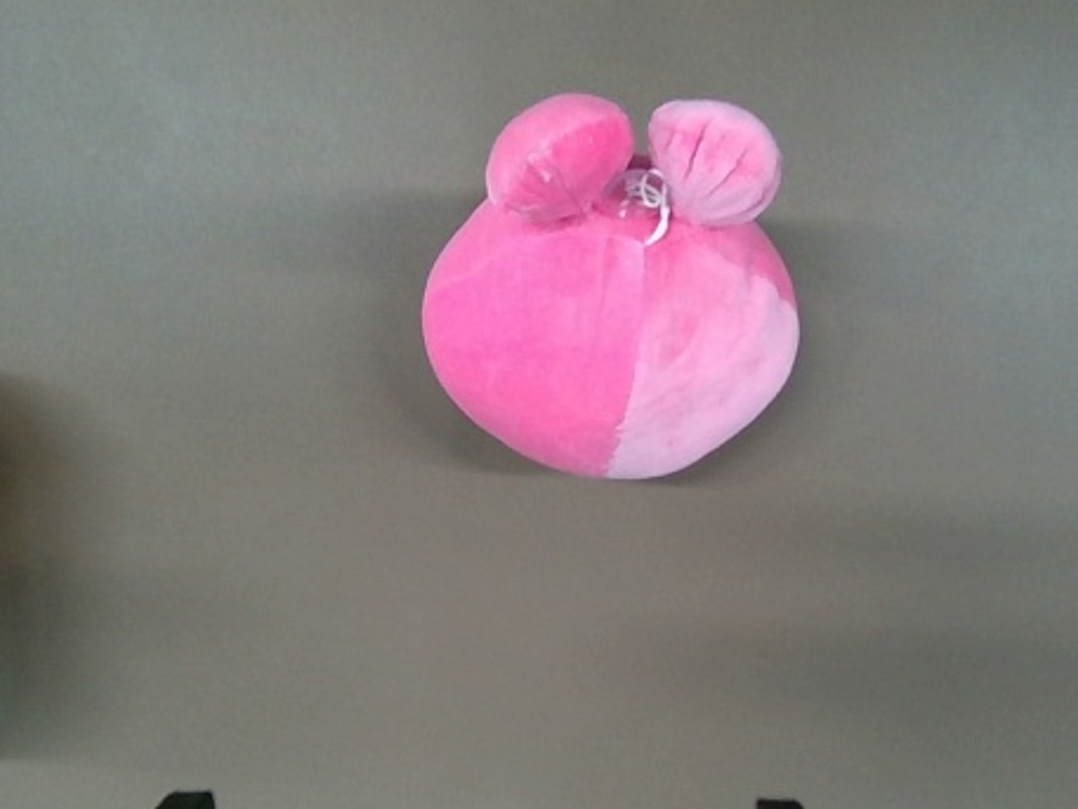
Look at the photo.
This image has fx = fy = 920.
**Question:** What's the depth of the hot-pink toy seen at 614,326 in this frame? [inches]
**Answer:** 15.2 inches, roughly.

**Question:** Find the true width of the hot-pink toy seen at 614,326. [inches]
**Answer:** Around 6.9 inches across.

